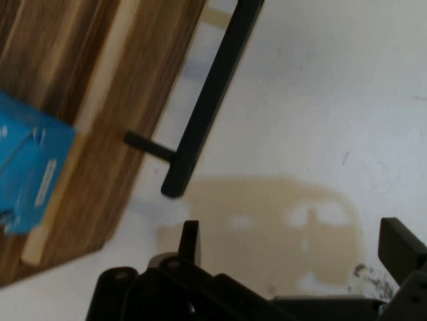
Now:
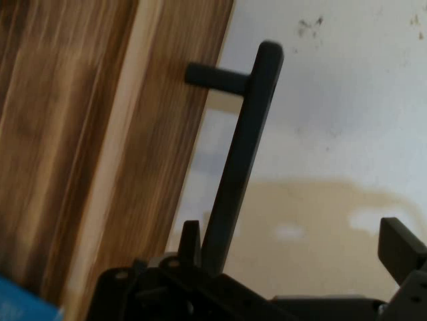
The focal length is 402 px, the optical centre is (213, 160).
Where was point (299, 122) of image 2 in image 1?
[280, 42]
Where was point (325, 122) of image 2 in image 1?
[301, 44]
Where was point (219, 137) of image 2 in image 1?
[208, 49]
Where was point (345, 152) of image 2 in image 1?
[315, 72]
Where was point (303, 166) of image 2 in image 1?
[278, 81]
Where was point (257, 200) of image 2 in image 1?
[235, 106]
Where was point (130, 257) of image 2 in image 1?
[124, 126]
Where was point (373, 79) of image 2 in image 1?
[346, 12]
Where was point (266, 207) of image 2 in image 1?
[242, 113]
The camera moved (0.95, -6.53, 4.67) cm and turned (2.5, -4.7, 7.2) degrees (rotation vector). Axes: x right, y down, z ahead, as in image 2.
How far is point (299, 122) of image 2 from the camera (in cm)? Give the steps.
In image 1: (280, 42)
Lens distortion: small
Corrected for the turn = (280, 42) rotated by (-2.5, 4.7, -7.2) degrees = (299, 50)
Shift in y = 50 - 122 = -72 px
Pixels from centre = 50 - 160 = -110 px
Depth = (focal length * move down - pixels from centre * move ahead) / shift = (402 * (-6.53) - (-110) * 4.67) / (-72) = (-2625.06 - (-513.7)) / (-72) = -2111.36 / (-72) = 29.3 cm
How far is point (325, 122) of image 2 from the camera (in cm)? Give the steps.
In image 1: (301, 44)
Lens distortion: small
Corrected for the turn = (301, 44) rotated by (-2.5, 4.7, -7.2) degrees = (320, 48)
Shift in y = 48 - 122 = -74 px
Pixels from centre = 48 - 160 = -112 px
Depth = (focal length * move down - pixels from centre * move ahead) / shift = (402 * (-6.53) - (-112) * 4.67) / (-74) = (-2625.06 - (-523.04)) / (-74) = -2102.02 / (-74) = 28.4 cm
